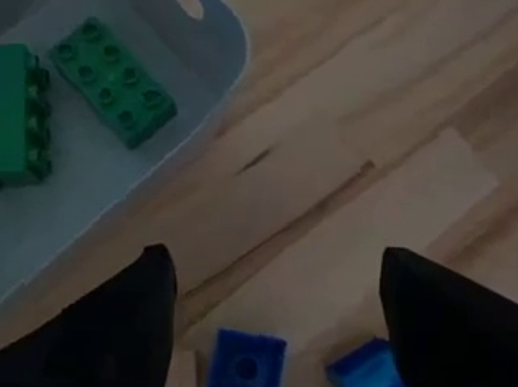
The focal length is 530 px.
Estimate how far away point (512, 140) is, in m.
0.29
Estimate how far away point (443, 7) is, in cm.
30.8
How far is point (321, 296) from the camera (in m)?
0.27
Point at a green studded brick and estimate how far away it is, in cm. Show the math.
Position in the image: (129, 100)
Opposite edges: (70, 36), (157, 131)
Span in the image = sqrt((157 - 70)**2 + (131 - 36)**2) = 129 px
Actual span ~ 6.7 cm
Depth = focal length * actual span / span in the image = 530 * 6.7 / 129 = 27.5 cm
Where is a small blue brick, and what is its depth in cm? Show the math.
Position in the image: (245, 373)
Opposite edges: (210, 363), (281, 375)
Span in the image = sqrt((281 - 210)**2 + (375 - 363)**2) = 72 px
Actual span ~ 3.3 cm
Depth = focal length * actual span / span in the image = 530 * 3.3 / 72 = 24.3 cm
